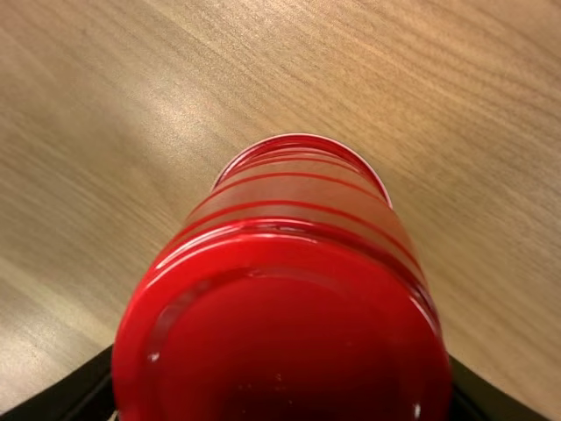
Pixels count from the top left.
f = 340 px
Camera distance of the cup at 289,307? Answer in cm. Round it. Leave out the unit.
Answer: 6
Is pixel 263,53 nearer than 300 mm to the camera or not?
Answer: yes
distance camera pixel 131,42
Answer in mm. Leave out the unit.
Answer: 160
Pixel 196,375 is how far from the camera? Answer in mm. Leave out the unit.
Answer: 64
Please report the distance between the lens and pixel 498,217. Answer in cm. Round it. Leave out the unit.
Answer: 16
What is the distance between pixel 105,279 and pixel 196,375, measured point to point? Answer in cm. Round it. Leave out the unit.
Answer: 14
